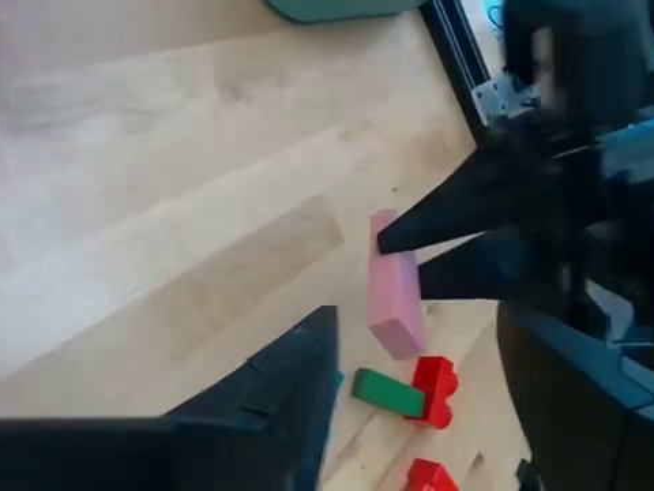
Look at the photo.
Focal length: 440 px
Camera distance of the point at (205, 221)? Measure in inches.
12.5in

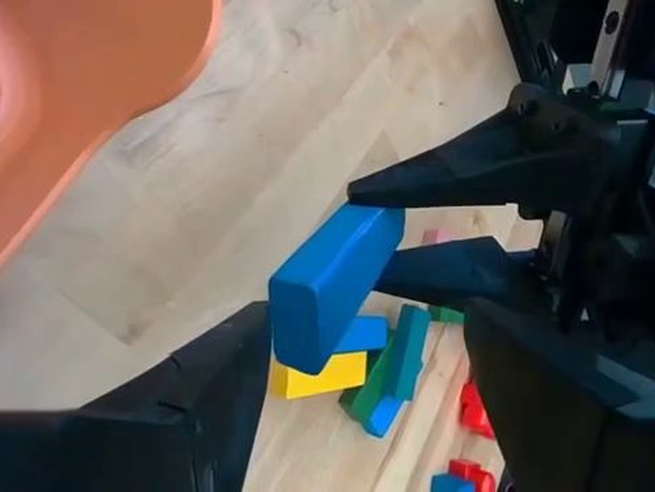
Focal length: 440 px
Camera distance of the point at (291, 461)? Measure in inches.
11.5in

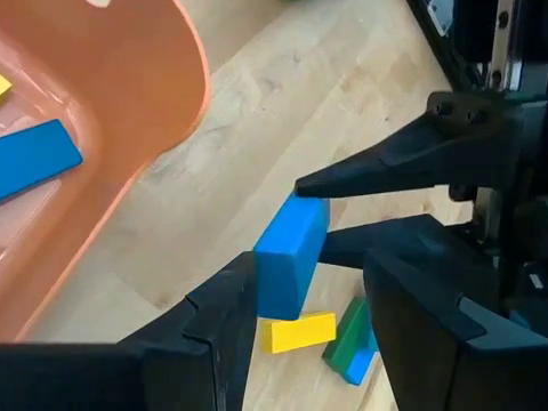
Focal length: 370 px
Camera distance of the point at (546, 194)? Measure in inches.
5.4in

